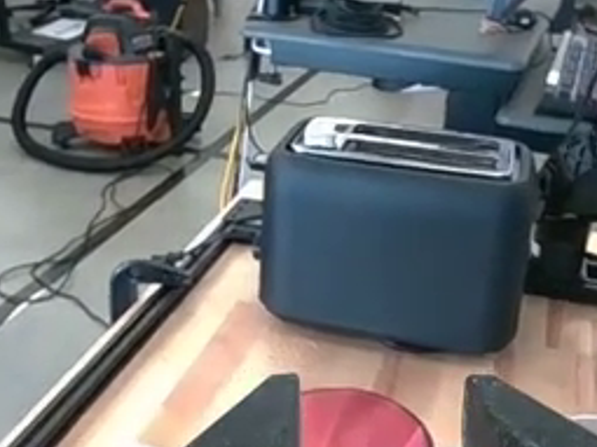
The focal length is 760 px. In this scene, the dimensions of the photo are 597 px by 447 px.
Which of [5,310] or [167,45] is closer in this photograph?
[5,310]

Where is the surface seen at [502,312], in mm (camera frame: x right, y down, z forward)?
(181, 79, 665)

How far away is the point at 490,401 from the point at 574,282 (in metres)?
0.747

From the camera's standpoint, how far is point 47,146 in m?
3.417

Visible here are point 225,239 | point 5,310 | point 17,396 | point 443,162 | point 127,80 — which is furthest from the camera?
point 127,80

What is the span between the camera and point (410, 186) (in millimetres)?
631

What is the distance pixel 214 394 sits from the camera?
648 mm

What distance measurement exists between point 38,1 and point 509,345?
4.952 meters

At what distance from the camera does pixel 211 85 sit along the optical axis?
11.458ft

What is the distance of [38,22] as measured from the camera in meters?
4.873

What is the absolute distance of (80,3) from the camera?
4.752 metres

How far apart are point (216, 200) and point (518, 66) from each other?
2009 mm

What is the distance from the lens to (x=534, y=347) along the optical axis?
717mm

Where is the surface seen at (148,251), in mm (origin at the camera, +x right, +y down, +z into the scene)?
(-517, 101, 2647)

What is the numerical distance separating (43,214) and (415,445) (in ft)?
8.904

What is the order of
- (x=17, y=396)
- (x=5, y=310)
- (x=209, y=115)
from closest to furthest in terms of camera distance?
(x=17, y=396), (x=5, y=310), (x=209, y=115)

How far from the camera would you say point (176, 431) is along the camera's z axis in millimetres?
605

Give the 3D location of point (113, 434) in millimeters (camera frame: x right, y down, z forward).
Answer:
(-148, 169, 601)

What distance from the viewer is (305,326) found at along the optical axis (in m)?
0.736

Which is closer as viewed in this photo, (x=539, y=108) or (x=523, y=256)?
(x=523, y=256)

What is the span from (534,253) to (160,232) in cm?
211.7

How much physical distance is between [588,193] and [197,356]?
400mm

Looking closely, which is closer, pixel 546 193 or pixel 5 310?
pixel 546 193
